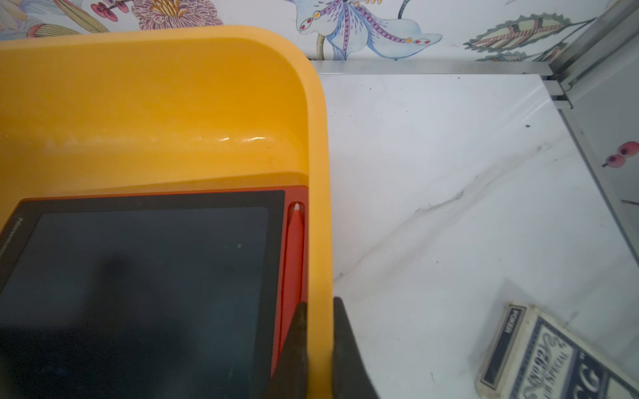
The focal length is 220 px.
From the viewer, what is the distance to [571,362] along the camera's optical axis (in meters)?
0.139

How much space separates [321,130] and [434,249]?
0.147 metres

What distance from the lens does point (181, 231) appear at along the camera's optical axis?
136 mm

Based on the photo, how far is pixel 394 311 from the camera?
0.164 meters

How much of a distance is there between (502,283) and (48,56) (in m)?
0.324

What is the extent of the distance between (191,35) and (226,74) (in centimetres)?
2.2

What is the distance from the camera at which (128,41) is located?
0.113 meters

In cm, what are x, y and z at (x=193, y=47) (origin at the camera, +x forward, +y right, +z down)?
(11.5, -6.1, -6.9)

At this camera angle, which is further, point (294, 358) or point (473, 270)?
point (473, 270)

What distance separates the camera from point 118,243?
0.440 feet

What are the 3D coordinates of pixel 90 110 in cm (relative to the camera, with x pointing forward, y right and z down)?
(15.0, -14.9, -5.1)

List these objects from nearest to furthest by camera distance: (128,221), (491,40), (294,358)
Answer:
(294,358) < (128,221) < (491,40)

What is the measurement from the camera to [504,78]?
0.833 ft

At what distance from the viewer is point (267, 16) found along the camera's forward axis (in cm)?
24.0

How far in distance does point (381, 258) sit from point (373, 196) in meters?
0.050

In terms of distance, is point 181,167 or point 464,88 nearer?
point 181,167

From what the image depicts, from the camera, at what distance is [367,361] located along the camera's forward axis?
15.3 centimetres

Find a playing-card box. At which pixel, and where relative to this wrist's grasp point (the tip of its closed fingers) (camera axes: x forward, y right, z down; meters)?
[552,356], offset (0.045, 0.151, 0.046)
